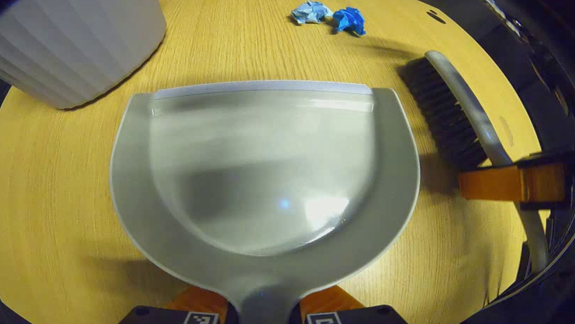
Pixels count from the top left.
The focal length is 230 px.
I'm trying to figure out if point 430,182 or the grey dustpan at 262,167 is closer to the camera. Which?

The grey dustpan at 262,167.

